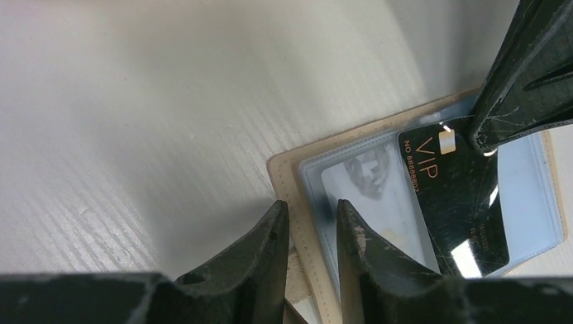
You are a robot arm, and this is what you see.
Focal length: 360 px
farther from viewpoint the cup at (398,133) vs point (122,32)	cup not visible
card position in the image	(457,200)
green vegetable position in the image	no green vegetable in this image
